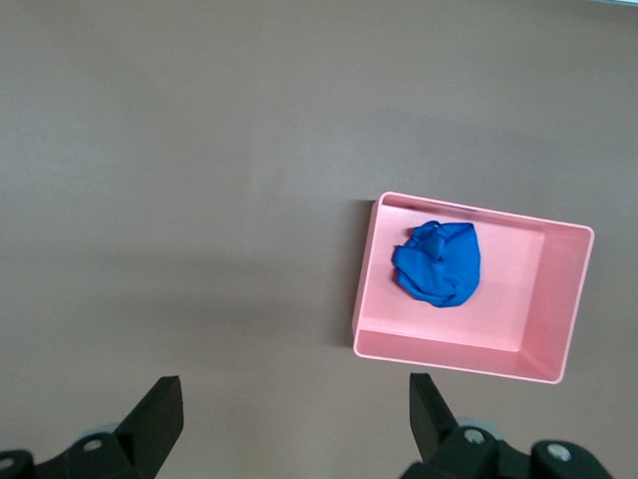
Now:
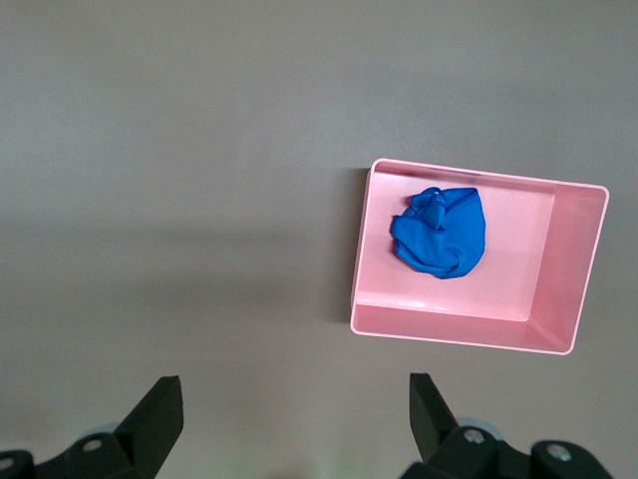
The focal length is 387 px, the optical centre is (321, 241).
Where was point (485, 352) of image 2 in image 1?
[479, 380]
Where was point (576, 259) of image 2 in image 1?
[565, 293]
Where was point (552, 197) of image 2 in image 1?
[542, 234]
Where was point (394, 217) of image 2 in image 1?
[396, 247]
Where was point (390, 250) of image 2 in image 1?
[391, 278]
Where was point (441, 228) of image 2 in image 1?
[440, 258]
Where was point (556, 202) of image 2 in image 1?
[546, 239]
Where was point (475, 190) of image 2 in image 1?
[471, 225]
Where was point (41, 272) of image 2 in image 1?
[52, 286]
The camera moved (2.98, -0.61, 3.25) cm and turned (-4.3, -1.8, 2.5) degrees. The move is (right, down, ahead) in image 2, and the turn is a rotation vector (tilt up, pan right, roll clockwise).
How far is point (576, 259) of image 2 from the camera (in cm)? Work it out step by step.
Same point in image 1: (565, 293)
Lens distortion: small
With the camera's turn undone = (565, 293) rotated by (4.3, 1.8, -2.5) degrees = (582, 253)
Parallax in x = 582 − 576 = 6 px, too small to triangulate
Estimated depth ≈ 55.6 cm
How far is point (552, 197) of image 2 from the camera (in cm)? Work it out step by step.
Same point in image 1: (542, 234)
Lens distortion: small
With the camera's turn undone = (542, 234) rotated by (4.3, 1.8, -2.5) degrees = (558, 194)
Parallax in x = 558 − 552 = 6 px, too small to triangulate
Estimated depth ≈ 61.0 cm
